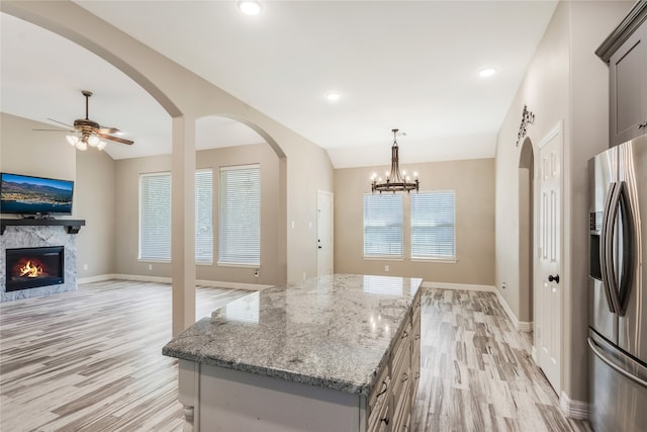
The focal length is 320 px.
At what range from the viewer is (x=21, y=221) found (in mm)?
5785

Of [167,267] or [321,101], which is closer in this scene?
[321,101]

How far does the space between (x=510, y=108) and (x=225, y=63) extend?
3973 millimetres

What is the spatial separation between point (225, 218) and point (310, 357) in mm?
6321

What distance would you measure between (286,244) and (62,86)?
3.84 m

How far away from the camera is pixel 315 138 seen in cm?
647

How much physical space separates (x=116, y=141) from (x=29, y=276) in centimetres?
337

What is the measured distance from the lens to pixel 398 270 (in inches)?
288

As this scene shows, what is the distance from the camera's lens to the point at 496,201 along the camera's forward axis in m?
6.31

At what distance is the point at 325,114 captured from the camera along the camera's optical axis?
16.5ft

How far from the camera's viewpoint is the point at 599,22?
2.22 m

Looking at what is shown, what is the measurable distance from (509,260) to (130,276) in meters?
8.29

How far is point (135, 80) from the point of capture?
3141 mm

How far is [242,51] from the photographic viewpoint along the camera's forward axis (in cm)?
316

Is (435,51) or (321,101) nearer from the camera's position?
(435,51)

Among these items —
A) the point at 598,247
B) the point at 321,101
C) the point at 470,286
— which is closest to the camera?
the point at 598,247

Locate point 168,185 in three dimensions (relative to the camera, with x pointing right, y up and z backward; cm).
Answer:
(-377, 74, -776)

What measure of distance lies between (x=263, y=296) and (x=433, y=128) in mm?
4940

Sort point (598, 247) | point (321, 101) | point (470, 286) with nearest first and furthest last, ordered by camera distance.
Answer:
point (598, 247), point (321, 101), point (470, 286)

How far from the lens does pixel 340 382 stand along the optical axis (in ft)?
3.11

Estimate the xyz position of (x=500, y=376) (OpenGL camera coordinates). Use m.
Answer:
(1.63, -1.48, -2.94)

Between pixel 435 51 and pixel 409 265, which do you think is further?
pixel 409 265

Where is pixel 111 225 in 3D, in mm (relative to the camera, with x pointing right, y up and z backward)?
(-5414, -233, -8164)
